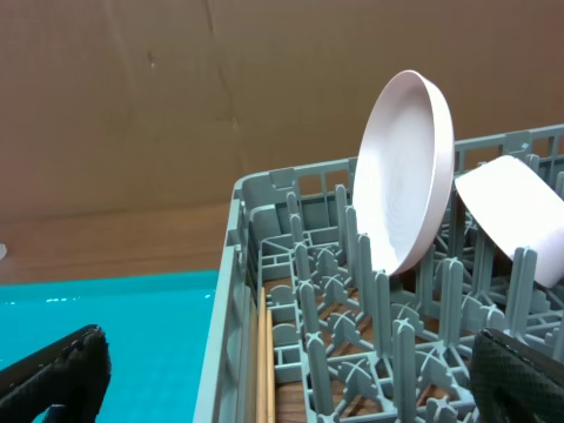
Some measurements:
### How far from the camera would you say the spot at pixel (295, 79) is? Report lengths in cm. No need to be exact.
56 centimetres

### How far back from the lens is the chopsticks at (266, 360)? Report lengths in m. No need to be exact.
0.29 metres

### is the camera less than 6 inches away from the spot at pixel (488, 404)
Yep

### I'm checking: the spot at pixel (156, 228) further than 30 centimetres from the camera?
Yep

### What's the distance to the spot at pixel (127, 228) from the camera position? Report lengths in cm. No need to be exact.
62 centimetres

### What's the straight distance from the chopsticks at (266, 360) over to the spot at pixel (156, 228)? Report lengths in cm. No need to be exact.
37 centimetres

